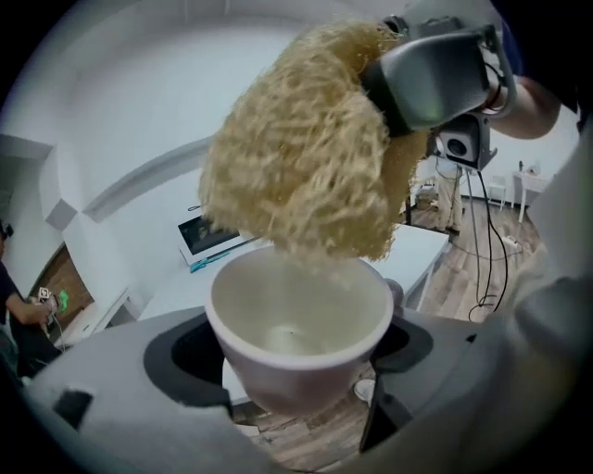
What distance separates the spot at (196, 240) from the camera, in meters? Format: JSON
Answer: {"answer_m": 0.588}
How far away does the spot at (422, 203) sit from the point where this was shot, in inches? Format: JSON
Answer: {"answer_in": 72.1}
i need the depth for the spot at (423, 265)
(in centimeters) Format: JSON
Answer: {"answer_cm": 24.5}
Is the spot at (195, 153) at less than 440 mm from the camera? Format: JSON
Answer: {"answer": false}
